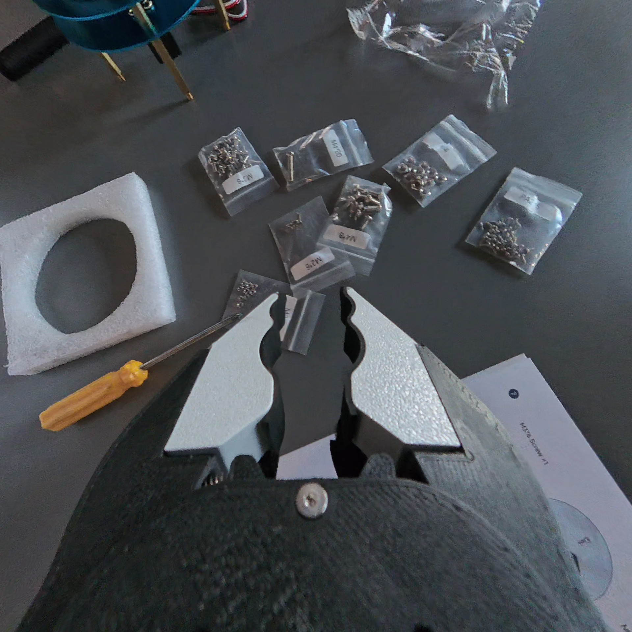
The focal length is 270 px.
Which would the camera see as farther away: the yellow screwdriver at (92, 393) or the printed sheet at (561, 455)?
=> My answer is the yellow screwdriver.
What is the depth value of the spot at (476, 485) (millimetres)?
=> 56 mm.
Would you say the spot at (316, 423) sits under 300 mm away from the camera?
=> Yes.
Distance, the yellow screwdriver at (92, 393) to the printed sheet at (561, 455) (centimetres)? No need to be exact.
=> Looks like 27 cm.
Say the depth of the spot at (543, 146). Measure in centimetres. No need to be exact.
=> Approximately 17 cm.
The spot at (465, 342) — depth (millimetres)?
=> The spot at (465, 342) sits about 156 mm away.
